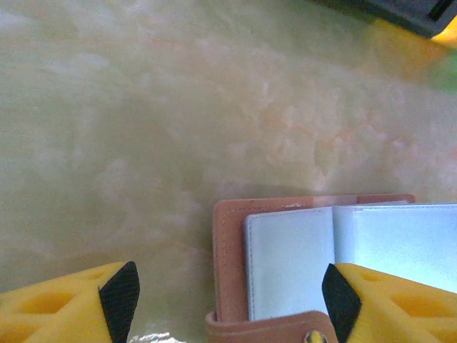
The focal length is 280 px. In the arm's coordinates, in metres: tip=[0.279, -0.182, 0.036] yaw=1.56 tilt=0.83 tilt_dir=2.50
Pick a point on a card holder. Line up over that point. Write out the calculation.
Card holder: at (229, 325)
Going straight down, the gripper lands at: (210, 252)
Gap right in the picture ≈ 0.002 m
Gap up in the picture ≈ -0.024 m
Picture right, in the arm's axes = (cos(yaw), sin(yaw)) = (cos(1.56), sin(1.56)) = (0.011, 1.000)
Picture up, in the arm's axes = (-sin(yaw), cos(yaw)) = (-1.000, 0.011)
Move = gap right · picture right + gap up · picture up = 0.002 · (0.011, 1.000) + (-0.024) · (-1.000, 0.011) = (0.024, 0.002) m
New position = tip + move = (0.279, -0.182) + (0.024, 0.002) = (0.303, -0.180) m
Length of the move = √(0.024² + 0.002²) = 0.024 m
Lined up to begin with (within 0.02 m)? 0.024 ≥ 0.02, so no
